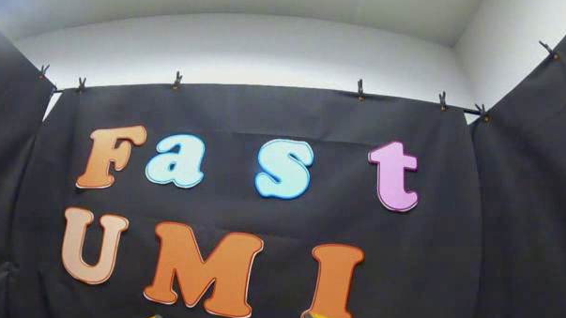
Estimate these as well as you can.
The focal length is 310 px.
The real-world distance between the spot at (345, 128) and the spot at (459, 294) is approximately 72 centimetres.
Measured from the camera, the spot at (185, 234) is 85 centimetres away.
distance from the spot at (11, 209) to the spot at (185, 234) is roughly 79 centimetres
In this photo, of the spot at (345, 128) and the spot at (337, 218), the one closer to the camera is the spot at (337, 218).
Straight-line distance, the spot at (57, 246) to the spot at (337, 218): 98 centimetres.
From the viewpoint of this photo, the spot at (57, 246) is 85 centimetres away.
